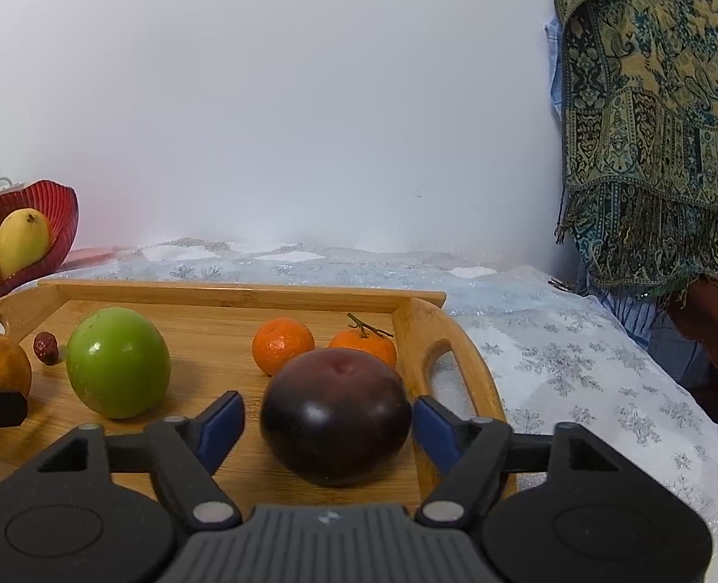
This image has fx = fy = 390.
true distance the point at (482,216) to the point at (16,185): 79.8 cm
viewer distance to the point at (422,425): 11.9 cm
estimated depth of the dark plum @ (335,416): 13.5 cm
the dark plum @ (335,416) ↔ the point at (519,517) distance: 9.0 cm
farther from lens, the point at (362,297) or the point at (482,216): The point at (482,216)
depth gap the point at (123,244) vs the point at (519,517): 53.0 cm
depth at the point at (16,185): 47.4 cm
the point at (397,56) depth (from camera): 49.4 cm
